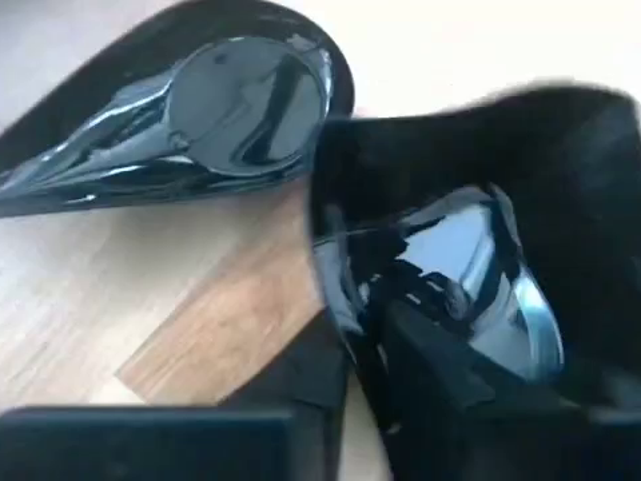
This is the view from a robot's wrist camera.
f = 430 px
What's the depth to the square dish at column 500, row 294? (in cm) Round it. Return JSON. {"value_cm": 11}
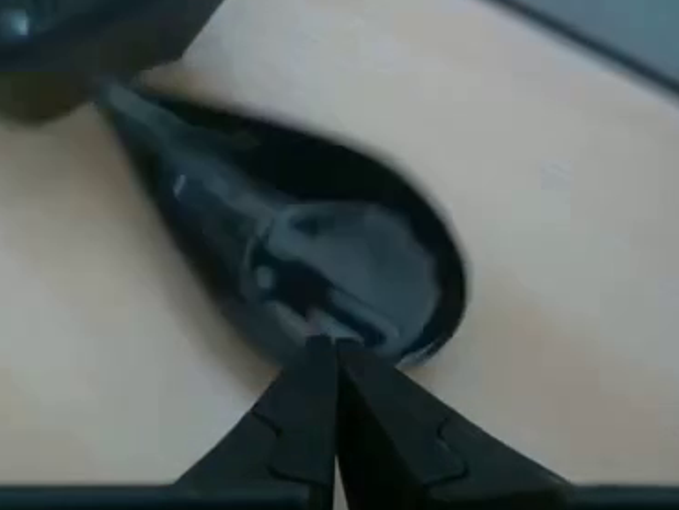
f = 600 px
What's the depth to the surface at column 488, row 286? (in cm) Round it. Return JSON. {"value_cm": 31}
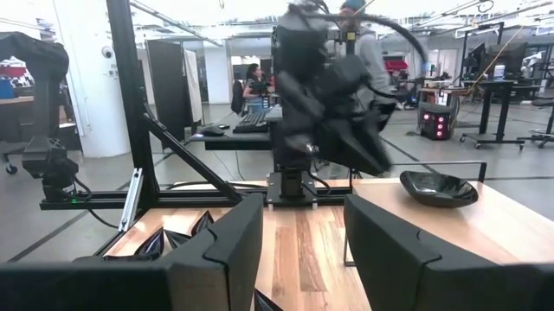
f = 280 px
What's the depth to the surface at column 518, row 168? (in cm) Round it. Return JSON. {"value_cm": 306}
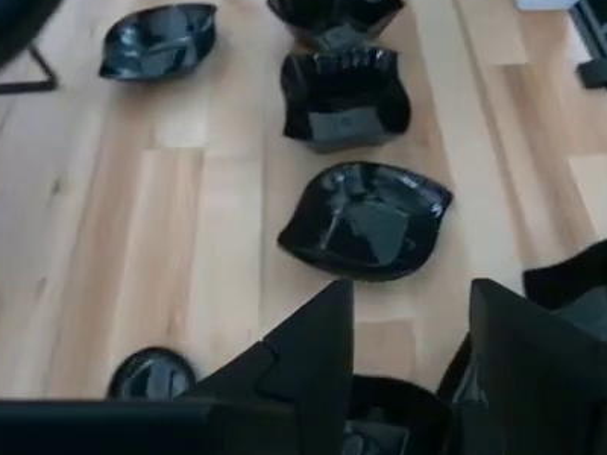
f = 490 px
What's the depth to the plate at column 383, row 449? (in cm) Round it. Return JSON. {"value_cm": 25}
